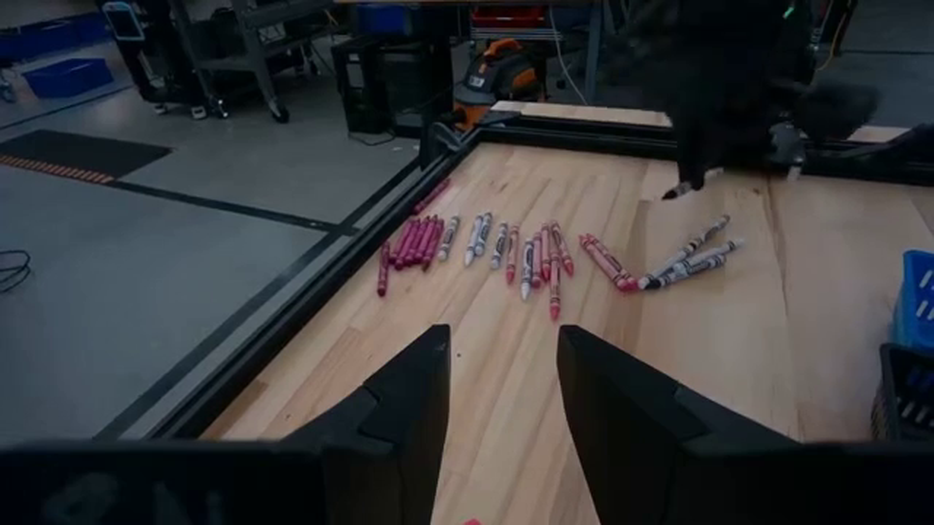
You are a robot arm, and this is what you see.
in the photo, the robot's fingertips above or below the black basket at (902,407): above
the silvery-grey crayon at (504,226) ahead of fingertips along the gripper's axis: 0.408 m
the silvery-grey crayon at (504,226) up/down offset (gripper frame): down: 0.081 m
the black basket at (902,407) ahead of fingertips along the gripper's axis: 0.156 m
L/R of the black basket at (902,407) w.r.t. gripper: right
